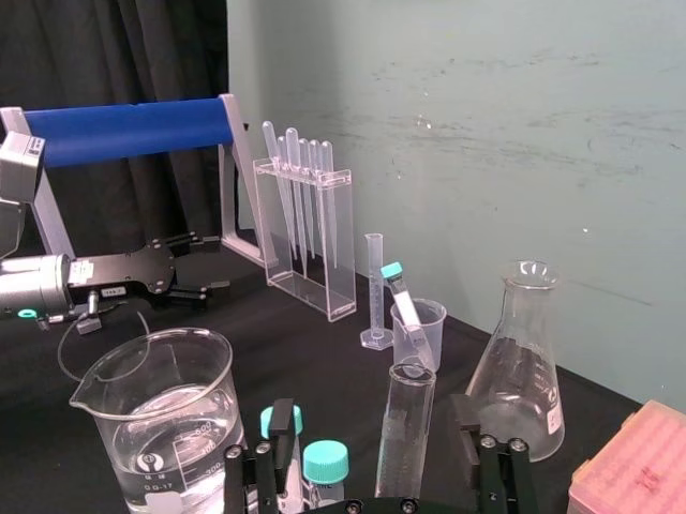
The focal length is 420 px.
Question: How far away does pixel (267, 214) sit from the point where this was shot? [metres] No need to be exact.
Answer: Approximately 0.63 metres.

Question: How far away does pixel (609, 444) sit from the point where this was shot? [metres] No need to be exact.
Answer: Approximately 0.29 metres.

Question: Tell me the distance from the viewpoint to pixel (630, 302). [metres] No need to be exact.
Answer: Approximately 0.63 metres.

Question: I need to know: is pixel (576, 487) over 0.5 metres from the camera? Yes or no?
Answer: No.

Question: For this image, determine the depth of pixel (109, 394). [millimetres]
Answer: Approximately 285 millimetres.

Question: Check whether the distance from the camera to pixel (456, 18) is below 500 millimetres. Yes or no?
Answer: No.

